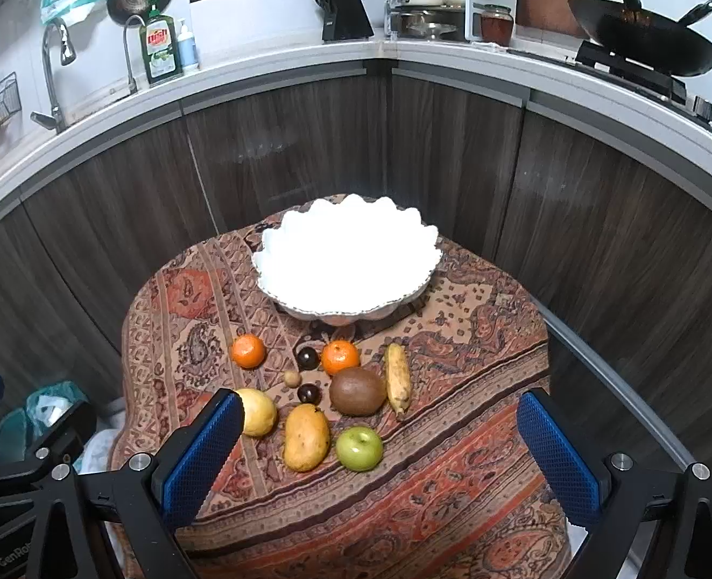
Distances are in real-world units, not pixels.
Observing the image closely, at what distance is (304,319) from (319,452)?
0.181m

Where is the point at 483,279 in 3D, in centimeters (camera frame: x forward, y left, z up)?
(51.0, -20.5, 1.6)

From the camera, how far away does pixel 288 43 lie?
0.917 meters

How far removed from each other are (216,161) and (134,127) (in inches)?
7.62

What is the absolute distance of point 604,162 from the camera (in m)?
0.310

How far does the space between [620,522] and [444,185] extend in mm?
655

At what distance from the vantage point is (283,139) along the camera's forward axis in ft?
2.105

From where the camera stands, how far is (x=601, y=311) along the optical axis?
0.399m

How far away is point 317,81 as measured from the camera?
1.934ft

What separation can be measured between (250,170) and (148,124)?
0.246 metres

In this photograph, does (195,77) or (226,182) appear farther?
(226,182)

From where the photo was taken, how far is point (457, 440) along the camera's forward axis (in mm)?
330

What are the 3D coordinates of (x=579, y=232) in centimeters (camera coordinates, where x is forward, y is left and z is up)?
(39.3, -31.9, 8.3)

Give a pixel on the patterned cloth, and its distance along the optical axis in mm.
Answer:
[429, 461], 319 mm

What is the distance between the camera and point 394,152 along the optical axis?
29.05 inches

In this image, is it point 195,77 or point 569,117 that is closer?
point 569,117

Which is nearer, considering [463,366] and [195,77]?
[463,366]

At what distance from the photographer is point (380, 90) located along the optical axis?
26.15 inches
